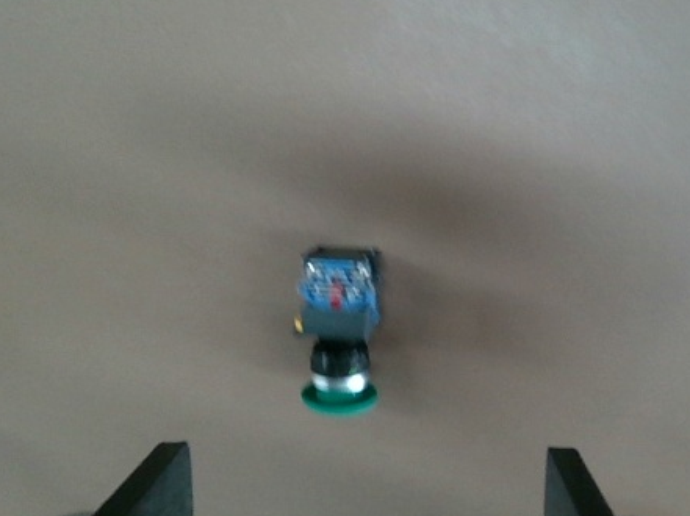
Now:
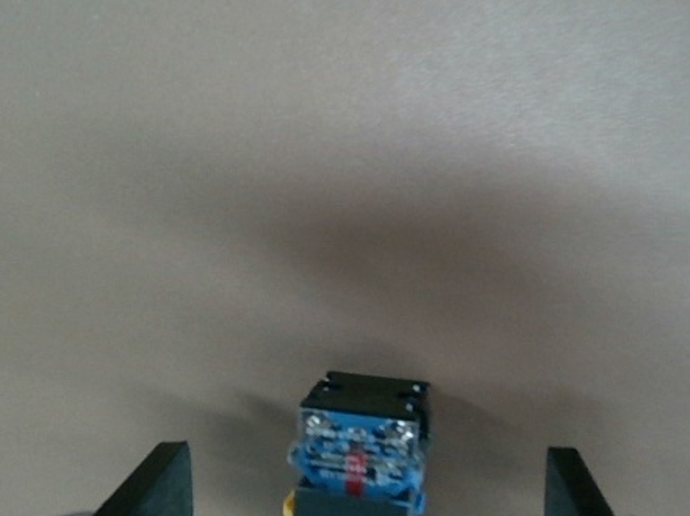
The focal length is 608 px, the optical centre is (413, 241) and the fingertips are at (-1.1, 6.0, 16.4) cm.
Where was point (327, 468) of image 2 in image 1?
[320, 295]
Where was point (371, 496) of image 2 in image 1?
[346, 310]
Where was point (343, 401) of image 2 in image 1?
[327, 254]
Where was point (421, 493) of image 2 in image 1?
[375, 307]
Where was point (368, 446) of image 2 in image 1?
[342, 281]
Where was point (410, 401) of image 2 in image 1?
[367, 255]
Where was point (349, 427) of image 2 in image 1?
[331, 270]
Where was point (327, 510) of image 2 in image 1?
[321, 318]
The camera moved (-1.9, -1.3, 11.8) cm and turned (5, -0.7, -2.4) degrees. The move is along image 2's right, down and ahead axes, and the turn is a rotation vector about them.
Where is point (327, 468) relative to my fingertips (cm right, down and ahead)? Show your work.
In image 1: (320, 295)
Lens distortion: small
With the camera's turn undone = (320, 295) rotated by (-5, 0.7, 2.4) degrees = (323, 345)
Parallax in y = 345 − 468 = -123 px
Pixels from centre = 345 − 241 = 104 px
Depth = (focal length × move down − pixels from centre × move ahead) / parallax = (608 × (-1.3) − 104 × 11.8) / (-123) = (-790.4 − 1227.2) / (-123) = -2017.6 / (-123) = 16.4 cm
Right of the camera = (x − centre x) × depth / focal length = (327 − 413) × 16.4 / 608 = -2.3 cm
Down from the camera = (y − centre y) × depth / focal length = (468 − 241) × 16.4 / 608 = 6.1 cm
Offset = (right, down, depth) − fingertips = (-2.3, 6.1, 16.4) − (-1.1, 6.0, 16.4) = (-1.2, 0.1, 0.0) cm
Would the fingertips close on that exact spot? yes
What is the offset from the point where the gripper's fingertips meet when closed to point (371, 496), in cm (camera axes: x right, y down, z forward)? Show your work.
In image 1: (346, 310)
Lens distortion: small
With the camera's turn undone = (346, 310) rotated by (-5, 0.7, 2.4) degrees = (349, 362)
Parallax in y = 362 − 496 = -134 px
Pixels from centre = 362 − 241 = 121 px
Depth = (focal length × move down − pixels from centre × move ahead) / parallax = (608 × (-1.3) − 121 × 11.8) / (-134) = (-790.4 − 1427.8) / (-134) = -2218.2 / (-134) = 16.6 cm
Right of the camera = (x − centre x) × depth / focal length = (371 − 413) × 16.6 / 608 = -1.1 cm
Down from the camera = (y − centre y) × depth / focal length = (496 − 241) × 16.6 / 608 = 7.0 cm
Offset = (right, down, depth) − fingertips = (-1.1, 7.0, 16.6) − (-1.1, 6.0, 16.4) = (0.0, 1.0, 0.2) cm
Would the fingertips close on that exact spot? maybe
